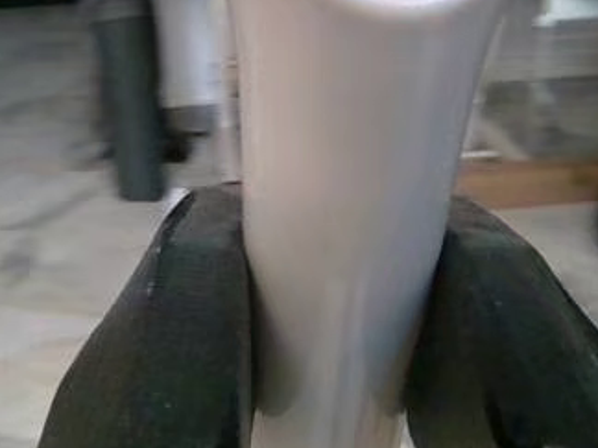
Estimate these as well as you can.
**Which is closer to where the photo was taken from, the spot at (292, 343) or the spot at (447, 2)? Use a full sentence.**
Between the spot at (292, 343) and the spot at (447, 2), the lens is nearest to the spot at (447, 2).

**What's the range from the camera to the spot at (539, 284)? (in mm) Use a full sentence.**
In camera coordinates, the spot at (539, 284) has a depth of 74 mm.

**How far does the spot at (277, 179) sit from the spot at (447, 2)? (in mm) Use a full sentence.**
The real-world distance between the spot at (447, 2) and the spot at (277, 179) is approximately 21 mm.

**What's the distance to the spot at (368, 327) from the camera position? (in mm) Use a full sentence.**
The estimated depth of the spot at (368, 327) from the camera is 77 mm.

